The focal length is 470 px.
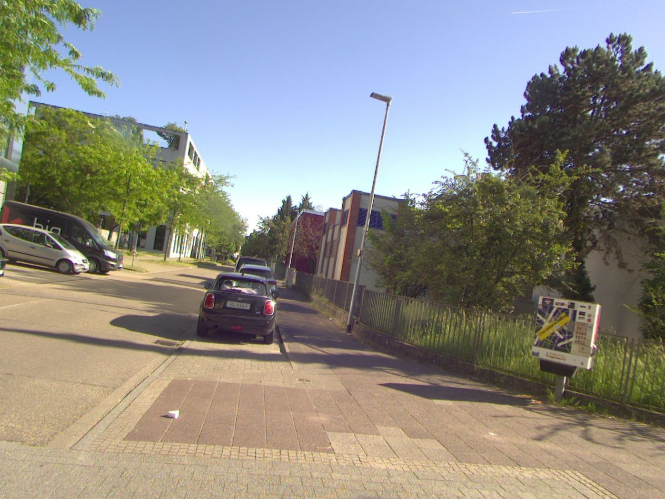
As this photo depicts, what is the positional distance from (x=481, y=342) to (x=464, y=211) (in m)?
4.28

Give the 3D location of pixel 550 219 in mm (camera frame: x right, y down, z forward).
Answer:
(6063, -800, 13128)

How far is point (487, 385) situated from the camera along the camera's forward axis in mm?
8471

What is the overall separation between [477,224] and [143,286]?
13.6 metres

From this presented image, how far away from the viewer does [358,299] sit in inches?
581

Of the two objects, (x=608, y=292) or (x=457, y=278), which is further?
(x=608, y=292)

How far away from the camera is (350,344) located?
459 inches

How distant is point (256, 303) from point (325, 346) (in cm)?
203

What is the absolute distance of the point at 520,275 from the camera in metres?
14.5

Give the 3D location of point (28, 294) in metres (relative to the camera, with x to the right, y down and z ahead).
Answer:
(-7.96, 1.15, 12.22)

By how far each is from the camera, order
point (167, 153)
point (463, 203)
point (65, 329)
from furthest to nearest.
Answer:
point (167, 153) > point (463, 203) > point (65, 329)

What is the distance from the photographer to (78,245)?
71.2 ft

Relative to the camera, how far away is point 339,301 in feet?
58.6

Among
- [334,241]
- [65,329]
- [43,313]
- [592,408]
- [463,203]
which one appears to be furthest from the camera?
[334,241]

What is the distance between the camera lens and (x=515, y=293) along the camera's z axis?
1442cm

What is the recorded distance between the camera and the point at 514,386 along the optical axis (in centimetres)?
853

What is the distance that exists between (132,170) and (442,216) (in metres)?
21.7

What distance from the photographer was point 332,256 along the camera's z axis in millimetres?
30849

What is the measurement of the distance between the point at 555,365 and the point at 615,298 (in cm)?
2210

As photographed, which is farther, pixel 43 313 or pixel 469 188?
pixel 469 188

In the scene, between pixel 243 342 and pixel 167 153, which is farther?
pixel 167 153

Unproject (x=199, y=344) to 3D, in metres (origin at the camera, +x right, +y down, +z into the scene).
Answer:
(-2.69, 1.86, 9.40)

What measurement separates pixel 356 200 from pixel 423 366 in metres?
17.7
